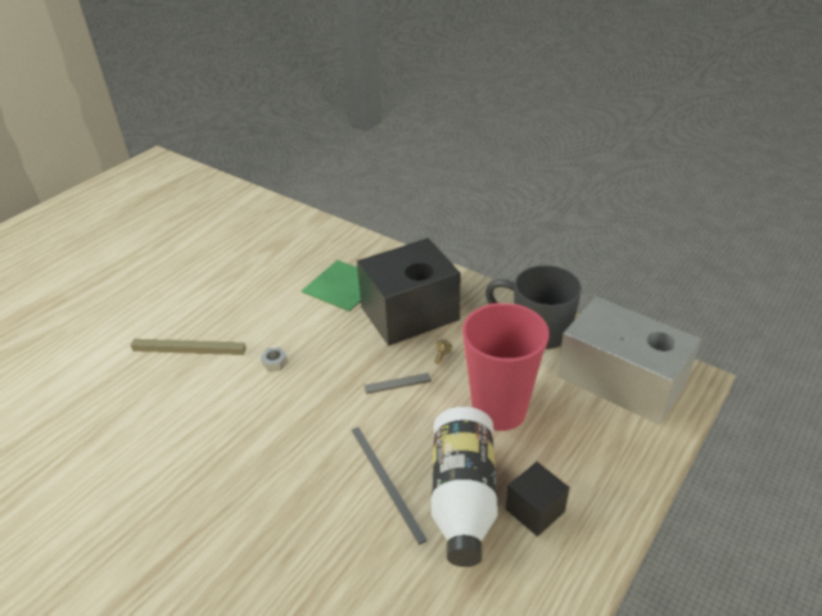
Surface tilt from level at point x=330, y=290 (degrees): 0°
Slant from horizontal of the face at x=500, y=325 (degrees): 84°
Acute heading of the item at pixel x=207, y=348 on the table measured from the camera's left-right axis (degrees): 5°
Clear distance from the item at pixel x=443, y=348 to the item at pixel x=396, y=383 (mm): 14 millimeters
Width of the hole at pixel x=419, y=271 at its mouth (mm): 34 millimeters
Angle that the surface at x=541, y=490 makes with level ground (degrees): 0°
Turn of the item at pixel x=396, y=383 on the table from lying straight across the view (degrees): 13°
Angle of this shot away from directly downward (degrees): 49°
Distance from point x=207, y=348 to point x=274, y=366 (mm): 88 millimeters
